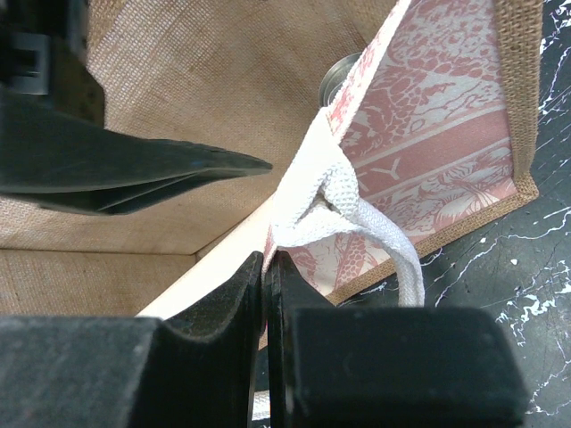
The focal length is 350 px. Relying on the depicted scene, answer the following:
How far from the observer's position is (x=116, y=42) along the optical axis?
0.609ft

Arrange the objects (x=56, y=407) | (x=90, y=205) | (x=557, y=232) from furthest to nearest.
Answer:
(x=557, y=232) > (x=90, y=205) > (x=56, y=407)

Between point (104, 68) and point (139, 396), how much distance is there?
0.209m

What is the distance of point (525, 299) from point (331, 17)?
0.244m

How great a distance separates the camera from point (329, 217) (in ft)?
0.356

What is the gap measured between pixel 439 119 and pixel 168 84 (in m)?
0.160

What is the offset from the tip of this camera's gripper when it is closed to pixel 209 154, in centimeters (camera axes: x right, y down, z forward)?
(-2.2, -4.1, -1.1)

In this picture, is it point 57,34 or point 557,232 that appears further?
point 557,232

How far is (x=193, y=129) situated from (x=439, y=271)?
230mm

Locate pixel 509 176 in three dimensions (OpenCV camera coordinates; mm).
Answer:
(156, -28, 243)

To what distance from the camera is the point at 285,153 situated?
0.319m

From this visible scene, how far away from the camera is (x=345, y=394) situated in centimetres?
3.5

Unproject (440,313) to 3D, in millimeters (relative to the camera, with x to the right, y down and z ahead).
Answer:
(15, 9, 34)

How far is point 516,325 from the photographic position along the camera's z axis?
0.034 metres

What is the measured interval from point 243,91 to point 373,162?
12.5 centimetres

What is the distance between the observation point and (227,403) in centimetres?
6.7

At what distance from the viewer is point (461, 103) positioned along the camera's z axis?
0.147 meters

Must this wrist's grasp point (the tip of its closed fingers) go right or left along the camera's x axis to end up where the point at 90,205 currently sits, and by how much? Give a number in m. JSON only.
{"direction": "left", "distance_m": 0.070}

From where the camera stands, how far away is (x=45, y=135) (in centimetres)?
8.8

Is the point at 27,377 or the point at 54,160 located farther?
the point at 54,160

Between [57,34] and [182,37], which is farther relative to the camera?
[182,37]

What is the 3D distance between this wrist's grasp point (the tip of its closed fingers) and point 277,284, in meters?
0.049

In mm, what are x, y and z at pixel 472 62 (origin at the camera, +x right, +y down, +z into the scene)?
(68, -56, 127)

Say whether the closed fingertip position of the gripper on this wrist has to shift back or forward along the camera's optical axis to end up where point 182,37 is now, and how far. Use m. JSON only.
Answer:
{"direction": "forward", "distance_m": 0.047}

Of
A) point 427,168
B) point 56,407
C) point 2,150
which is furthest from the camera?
point 427,168

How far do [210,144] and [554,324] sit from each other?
28.8 cm

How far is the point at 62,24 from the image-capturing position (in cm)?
14.5
